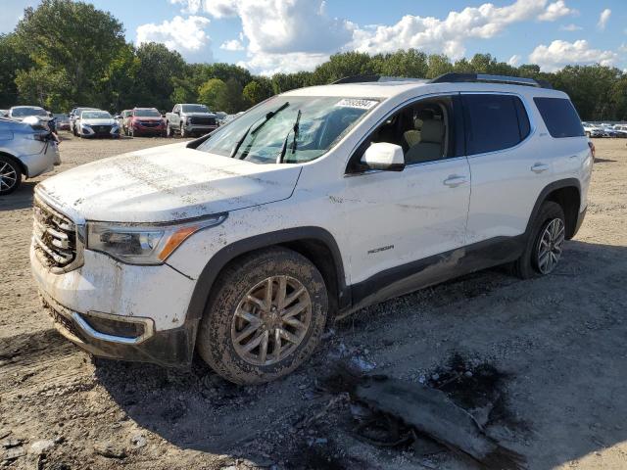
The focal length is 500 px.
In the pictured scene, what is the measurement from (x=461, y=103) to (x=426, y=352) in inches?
81.6

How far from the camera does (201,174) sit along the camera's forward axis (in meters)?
3.18

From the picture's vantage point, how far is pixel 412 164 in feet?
12.2

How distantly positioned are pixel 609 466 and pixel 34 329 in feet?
12.8

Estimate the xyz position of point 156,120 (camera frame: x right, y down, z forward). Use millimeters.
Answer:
(-9238, -6705, 29281)

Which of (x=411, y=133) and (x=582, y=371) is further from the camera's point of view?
(x=411, y=133)

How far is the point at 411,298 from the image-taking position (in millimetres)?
4629

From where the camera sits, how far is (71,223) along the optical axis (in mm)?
2793

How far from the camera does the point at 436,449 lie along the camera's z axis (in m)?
2.67

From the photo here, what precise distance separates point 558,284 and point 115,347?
430 cm

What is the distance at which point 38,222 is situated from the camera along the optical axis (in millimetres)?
3295

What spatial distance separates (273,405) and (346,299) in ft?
2.82

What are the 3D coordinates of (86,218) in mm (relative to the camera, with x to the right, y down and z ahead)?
(-1234, -88, 2713)

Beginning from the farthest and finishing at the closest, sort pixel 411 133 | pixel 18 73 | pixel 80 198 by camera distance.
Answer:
pixel 18 73 → pixel 411 133 → pixel 80 198

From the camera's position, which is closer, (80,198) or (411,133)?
(80,198)

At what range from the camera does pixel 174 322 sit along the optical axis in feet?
8.88

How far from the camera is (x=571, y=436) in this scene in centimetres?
280

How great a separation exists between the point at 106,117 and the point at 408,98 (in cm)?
2735

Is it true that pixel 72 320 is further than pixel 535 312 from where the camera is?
No

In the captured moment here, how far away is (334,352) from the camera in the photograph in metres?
3.62

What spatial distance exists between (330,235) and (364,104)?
1105 millimetres

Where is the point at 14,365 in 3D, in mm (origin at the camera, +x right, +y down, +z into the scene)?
(-2003, 875, 3336)

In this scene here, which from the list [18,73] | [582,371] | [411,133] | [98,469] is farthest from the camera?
[18,73]
